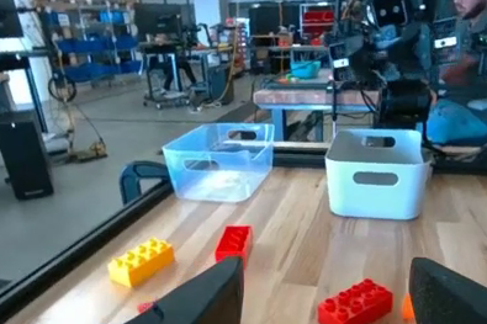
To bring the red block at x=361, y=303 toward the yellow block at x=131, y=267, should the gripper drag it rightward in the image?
no
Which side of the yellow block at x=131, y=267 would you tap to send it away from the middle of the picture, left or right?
right
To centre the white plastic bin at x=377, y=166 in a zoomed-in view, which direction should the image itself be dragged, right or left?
left
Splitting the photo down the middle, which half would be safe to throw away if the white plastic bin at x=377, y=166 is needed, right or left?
left
